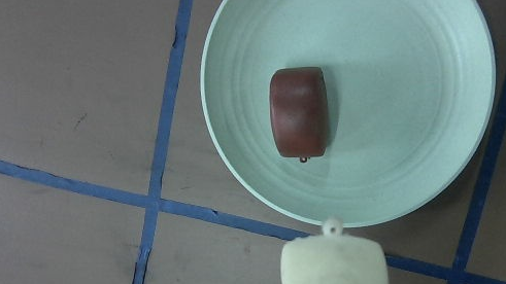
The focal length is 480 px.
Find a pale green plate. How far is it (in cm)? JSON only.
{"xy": [366, 7], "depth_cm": 33.5}
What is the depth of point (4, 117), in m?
0.39
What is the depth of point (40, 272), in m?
0.40
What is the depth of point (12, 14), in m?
0.37
